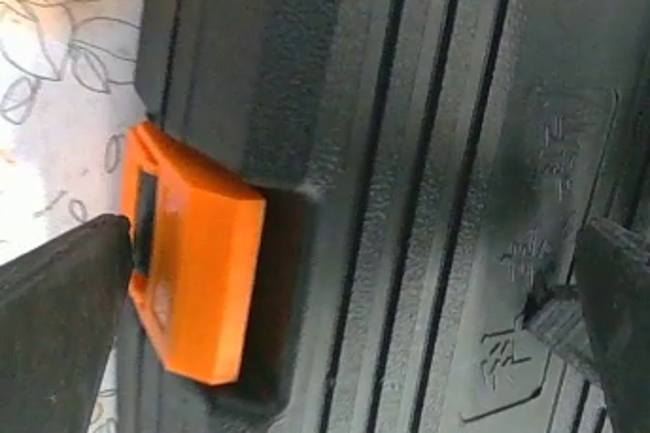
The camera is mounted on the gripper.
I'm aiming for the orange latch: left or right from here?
Left.
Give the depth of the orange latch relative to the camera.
That's 0.125 meters.
